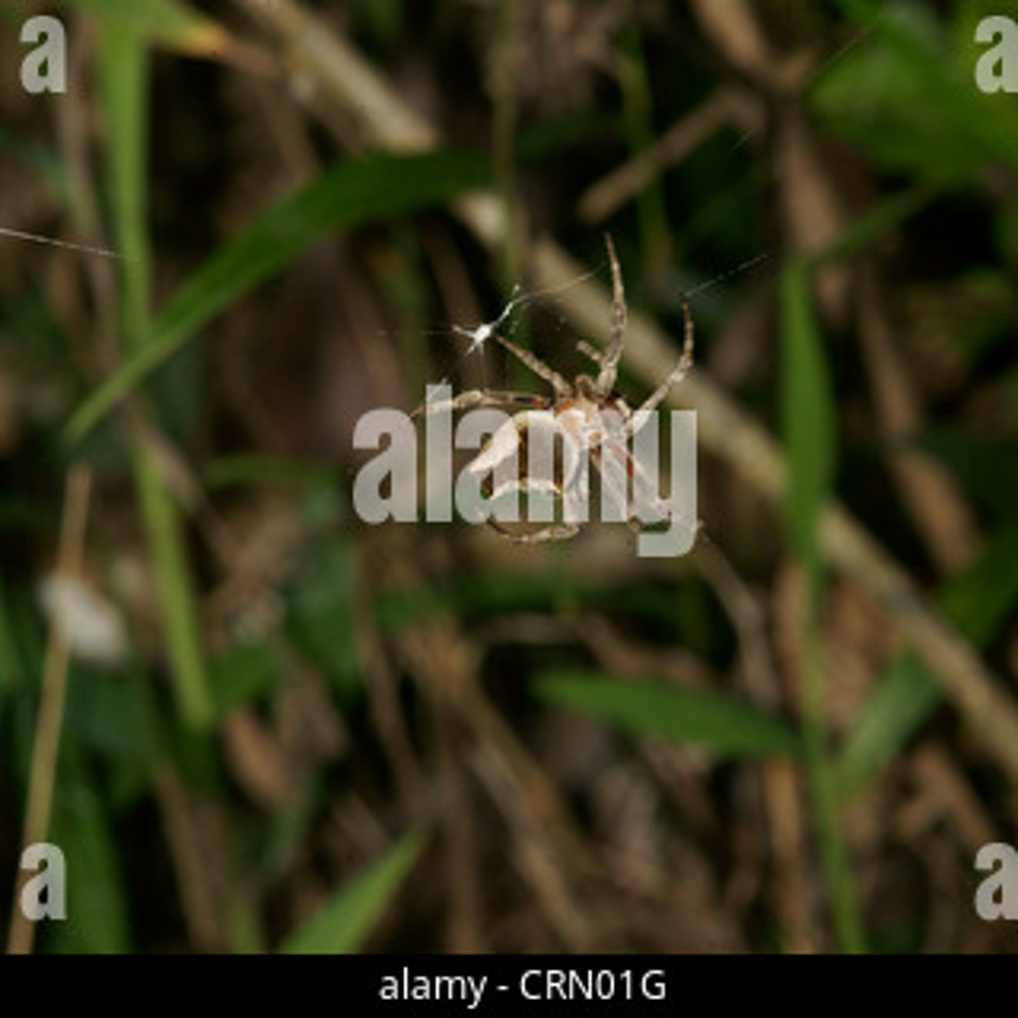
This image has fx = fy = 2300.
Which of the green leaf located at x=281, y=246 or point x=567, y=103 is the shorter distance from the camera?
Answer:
The green leaf located at x=281, y=246.
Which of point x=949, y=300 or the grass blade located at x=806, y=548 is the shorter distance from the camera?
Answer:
The grass blade located at x=806, y=548.
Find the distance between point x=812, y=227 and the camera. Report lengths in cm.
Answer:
It's about 26.9cm away.
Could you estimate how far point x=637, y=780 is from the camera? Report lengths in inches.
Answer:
Its depth is about 11.5in.
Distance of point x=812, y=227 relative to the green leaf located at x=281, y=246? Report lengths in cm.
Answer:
About 8.2cm, straight-line.
